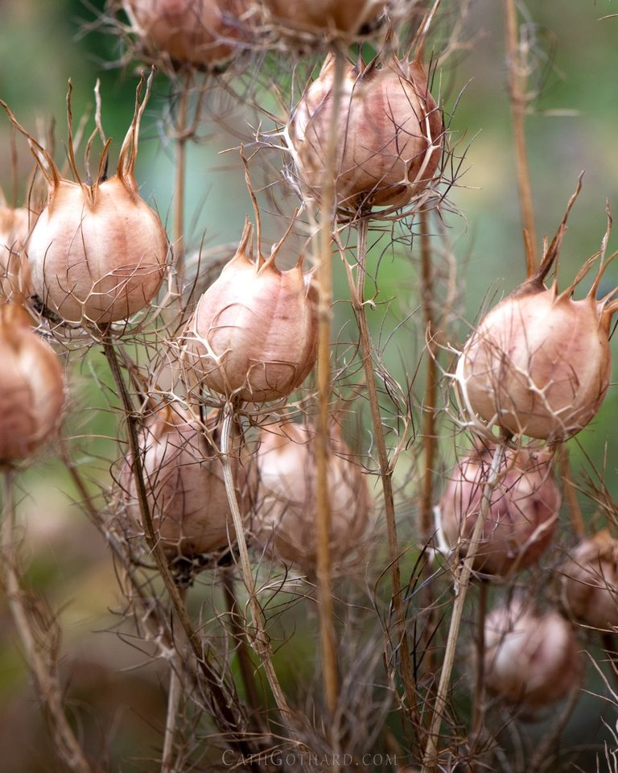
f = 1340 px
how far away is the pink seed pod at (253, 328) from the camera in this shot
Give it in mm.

241 mm.

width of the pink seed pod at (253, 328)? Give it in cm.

2.3 cm.

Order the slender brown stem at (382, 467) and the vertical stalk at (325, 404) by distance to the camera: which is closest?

The vertical stalk.

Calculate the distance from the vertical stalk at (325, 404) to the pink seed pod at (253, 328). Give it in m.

0.038 m.

